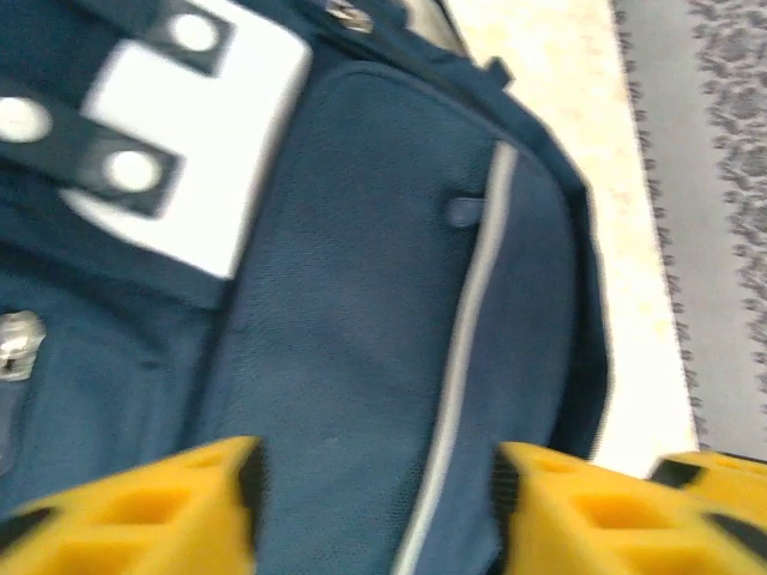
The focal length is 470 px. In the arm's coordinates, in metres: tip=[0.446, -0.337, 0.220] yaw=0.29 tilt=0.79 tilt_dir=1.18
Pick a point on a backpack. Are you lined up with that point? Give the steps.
Backpack: pixel (348, 300)
Where the gripper would land if lowered vertically: (243, 413)
Gap right in the image ≈ 0.042 m
Gap up in the image ≈ 0.043 m
Image right, in the arm's axes = (cos(yaw), sin(yaw)) = (cos(0.29), sin(0.29)) = (0.958, 0.286)
Image up, in the arm's axes = (-sin(yaw), cos(yaw)) = (-0.286, 0.958)
Move = gap right * image right + gap up * image up = 0.042 * (0.958, 0.286) + 0.043 * (-0.286, 0.958) = (0.028, 0.053) m
Goal = tip + move = (0.446, -0.337) + (0.028, 0.053) = (0.474, -0.284) m
Length of the move = sqrt(0.028^2 + 0.053^2) = 0.060 m
Lined up (within 0.02 m)? 0.060 >= 0.02, so no
